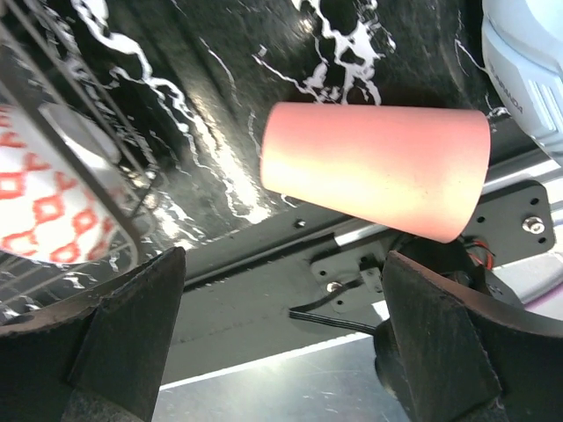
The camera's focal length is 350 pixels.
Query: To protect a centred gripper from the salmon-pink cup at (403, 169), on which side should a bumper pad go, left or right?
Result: right
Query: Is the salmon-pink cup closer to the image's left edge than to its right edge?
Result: no
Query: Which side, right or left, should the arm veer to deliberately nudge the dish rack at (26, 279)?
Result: left
